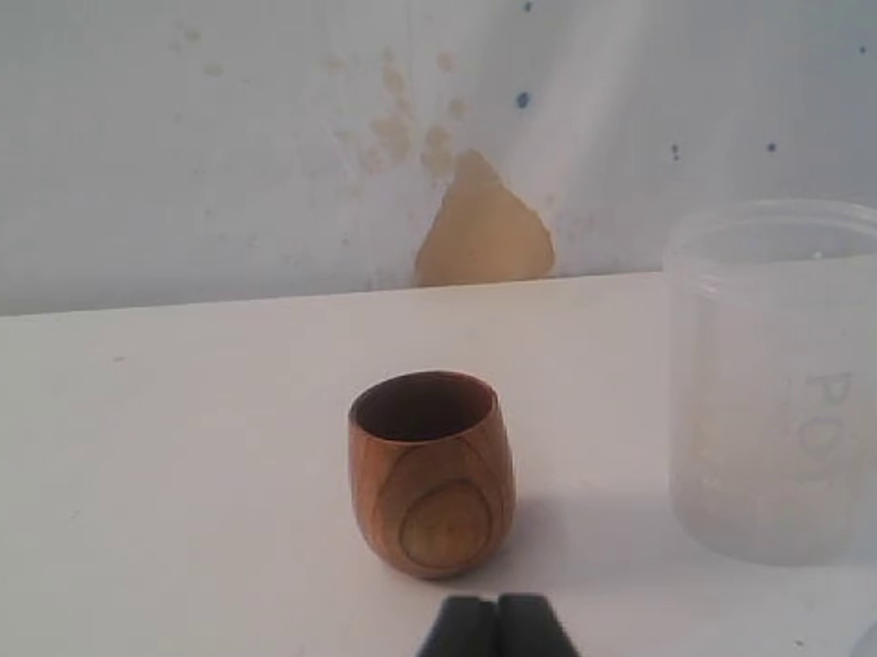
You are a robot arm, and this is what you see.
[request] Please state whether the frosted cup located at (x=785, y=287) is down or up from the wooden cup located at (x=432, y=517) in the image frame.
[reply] Up
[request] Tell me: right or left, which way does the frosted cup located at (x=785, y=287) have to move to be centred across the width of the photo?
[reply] Left
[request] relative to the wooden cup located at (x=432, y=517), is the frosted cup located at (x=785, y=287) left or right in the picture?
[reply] Right
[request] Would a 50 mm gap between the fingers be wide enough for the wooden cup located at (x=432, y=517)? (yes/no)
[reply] No
